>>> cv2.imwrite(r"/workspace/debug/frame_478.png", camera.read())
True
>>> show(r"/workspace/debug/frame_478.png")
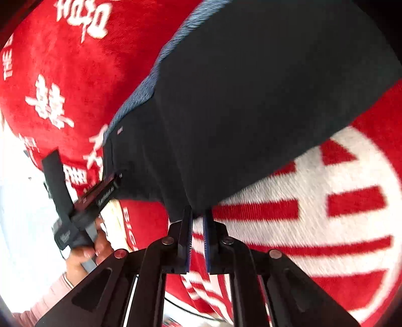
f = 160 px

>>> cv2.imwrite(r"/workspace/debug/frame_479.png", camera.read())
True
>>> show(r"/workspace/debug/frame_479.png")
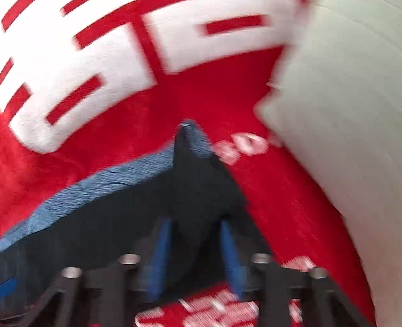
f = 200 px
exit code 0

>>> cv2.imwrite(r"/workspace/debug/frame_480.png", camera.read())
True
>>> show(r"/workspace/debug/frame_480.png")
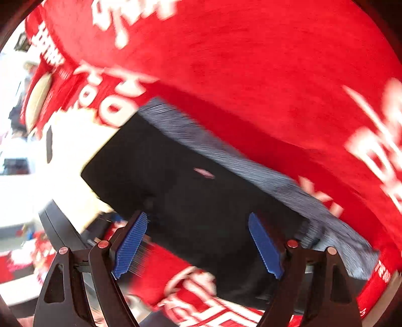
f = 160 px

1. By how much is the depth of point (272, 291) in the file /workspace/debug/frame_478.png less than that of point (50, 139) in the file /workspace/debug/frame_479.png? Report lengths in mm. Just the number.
148
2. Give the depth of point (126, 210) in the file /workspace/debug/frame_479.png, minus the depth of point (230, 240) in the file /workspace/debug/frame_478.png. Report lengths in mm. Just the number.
104
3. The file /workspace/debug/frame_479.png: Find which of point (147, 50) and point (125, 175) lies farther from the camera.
point (125, 175)
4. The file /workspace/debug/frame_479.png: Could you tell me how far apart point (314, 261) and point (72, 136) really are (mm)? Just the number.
302
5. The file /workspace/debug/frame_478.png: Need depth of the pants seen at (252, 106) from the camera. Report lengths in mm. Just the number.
81
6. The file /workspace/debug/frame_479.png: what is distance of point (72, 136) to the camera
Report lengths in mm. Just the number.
206
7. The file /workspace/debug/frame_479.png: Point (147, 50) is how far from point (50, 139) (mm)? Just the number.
159
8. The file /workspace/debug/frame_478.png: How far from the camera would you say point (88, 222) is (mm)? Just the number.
143
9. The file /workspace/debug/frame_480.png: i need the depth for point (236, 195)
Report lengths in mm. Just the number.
216
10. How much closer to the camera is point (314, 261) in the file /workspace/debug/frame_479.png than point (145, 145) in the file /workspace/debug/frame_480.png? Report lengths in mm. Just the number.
83
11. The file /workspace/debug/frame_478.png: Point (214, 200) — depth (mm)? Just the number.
113
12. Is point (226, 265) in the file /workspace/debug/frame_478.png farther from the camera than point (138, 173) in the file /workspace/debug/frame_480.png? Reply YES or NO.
NO
